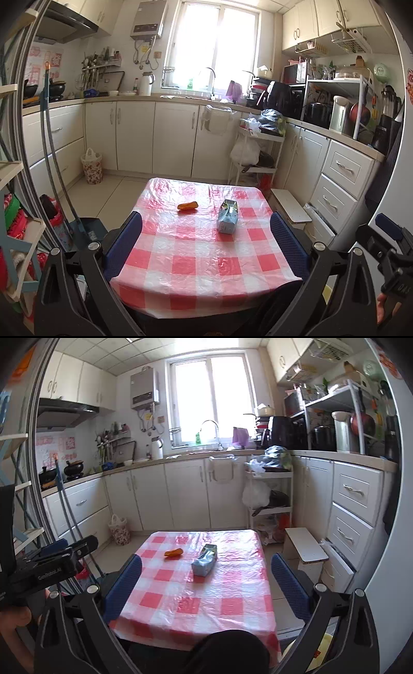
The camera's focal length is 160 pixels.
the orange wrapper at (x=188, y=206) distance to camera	51.8 centimetres
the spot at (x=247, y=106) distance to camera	169.4 centimetres
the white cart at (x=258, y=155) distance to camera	118.1 centimetres
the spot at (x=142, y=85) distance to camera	145.7 centimetres
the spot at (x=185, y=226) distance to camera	44.9 centimetres
